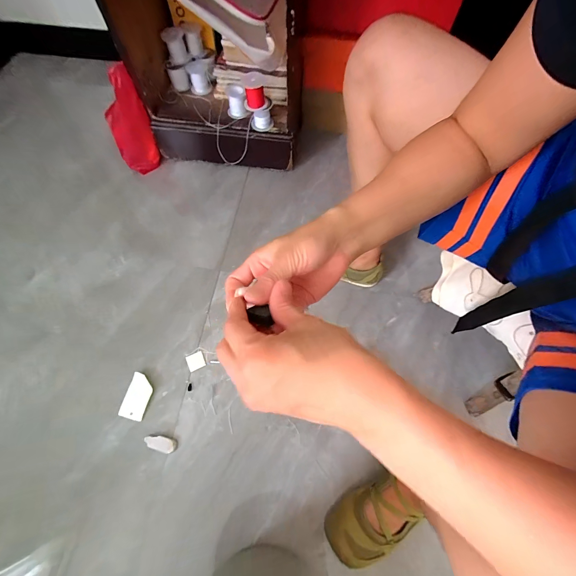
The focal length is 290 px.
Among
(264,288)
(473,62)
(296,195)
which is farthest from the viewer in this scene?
(296,195)

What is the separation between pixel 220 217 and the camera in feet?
2.589

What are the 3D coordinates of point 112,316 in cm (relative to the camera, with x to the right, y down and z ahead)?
(-40.3, 6.5, 67.1)

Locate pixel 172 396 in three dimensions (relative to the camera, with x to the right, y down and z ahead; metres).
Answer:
(-0.239, 0.224, 0.607)

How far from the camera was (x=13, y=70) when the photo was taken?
104.2 cm

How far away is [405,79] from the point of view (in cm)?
38.4

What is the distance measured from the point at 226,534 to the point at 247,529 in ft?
0.113

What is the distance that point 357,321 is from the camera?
0.675 meters

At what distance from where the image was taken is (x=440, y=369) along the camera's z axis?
0.630 meters

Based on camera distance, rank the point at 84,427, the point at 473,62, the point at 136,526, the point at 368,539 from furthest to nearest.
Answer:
1. the point at 84,427
2. the point at 136,526
3. the point at 368,539
4. the point at 473,62

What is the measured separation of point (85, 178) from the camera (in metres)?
0.884

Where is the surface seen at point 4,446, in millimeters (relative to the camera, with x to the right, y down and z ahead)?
(-536, 300, 553)

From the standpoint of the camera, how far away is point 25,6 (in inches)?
34.44

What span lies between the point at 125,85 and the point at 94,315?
53.6 cm

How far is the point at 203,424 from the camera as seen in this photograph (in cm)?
58.5

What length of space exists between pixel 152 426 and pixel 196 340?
18.6cm

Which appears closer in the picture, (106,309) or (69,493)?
(69,493)

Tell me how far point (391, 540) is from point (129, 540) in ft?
1.480

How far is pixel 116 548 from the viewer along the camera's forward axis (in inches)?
20.14

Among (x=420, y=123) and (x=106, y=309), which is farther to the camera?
(x=106, y=309)

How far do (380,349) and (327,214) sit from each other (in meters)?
0.460

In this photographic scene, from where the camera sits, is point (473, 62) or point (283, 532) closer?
point (473, 62)

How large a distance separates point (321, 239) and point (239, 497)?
0.510 m
